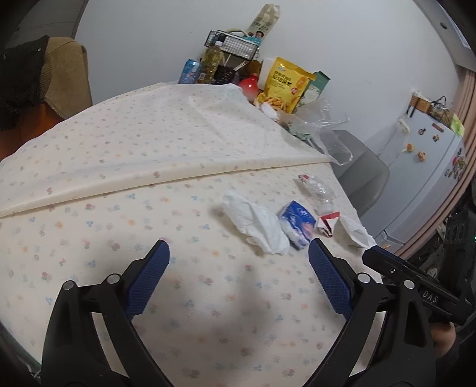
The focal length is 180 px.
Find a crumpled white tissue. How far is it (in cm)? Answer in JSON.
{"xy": [255, 221], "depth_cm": 18.1}
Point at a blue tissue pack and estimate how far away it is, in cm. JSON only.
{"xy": [297, 223], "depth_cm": 23.1}
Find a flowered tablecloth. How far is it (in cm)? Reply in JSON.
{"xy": [89, 232], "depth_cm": 12.4}
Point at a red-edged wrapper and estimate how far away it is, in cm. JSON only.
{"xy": [327, 223], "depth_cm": 29.7}
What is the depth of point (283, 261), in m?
0.205
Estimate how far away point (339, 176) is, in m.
0.840
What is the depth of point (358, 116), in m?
0.971
